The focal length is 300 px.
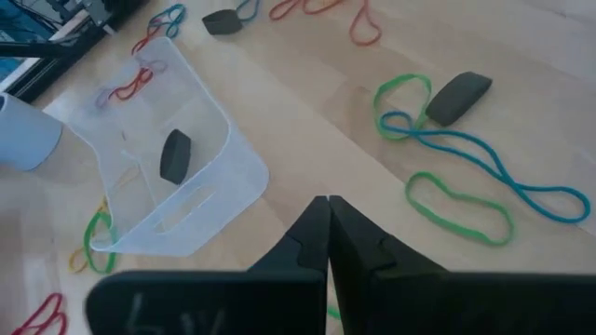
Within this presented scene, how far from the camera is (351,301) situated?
0.250ft

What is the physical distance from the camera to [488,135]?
0.740 ft

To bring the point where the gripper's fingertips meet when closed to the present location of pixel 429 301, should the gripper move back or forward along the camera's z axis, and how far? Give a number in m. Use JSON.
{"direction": "back", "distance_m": 0.067}

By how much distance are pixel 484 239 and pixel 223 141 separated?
0.25 m

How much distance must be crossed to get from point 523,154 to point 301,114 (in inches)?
7.33

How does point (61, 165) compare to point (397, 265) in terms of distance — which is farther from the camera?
point (61, 165)

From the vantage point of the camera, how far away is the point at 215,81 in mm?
381

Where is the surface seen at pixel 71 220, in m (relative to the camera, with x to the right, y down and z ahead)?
(-0.279, 0.067, 0.370)

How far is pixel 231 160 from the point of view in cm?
22.7

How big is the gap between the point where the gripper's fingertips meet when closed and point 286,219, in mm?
153

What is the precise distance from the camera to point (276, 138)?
0.30 metres

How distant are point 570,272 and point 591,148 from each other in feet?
0.28

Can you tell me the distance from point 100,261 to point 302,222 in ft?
1.08

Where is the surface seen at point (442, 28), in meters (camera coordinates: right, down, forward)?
(0.139, -0.131, 0.284)

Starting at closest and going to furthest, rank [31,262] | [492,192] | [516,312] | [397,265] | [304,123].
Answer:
[516,312], [397,265], [492,192], [304,123], [31,262]

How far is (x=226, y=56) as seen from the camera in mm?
395

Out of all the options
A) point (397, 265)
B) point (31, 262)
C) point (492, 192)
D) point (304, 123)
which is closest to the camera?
point (397, 265)

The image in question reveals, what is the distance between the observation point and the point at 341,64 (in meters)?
0.31

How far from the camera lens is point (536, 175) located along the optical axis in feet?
0.66

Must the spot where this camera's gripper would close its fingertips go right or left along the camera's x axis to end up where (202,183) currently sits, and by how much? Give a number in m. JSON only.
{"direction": "left", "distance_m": 0.079}

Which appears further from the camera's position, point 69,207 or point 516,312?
point 69,207

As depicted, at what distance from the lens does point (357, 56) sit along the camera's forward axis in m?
0.31

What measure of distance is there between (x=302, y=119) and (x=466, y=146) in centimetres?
14.6

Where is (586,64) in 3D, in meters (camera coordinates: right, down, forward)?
(0.213, -0.075, 0.221)

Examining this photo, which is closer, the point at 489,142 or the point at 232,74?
the point at 489,142

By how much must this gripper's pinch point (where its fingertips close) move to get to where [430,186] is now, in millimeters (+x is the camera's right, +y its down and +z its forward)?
(90, -3, 116)

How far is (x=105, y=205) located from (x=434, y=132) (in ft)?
1.20
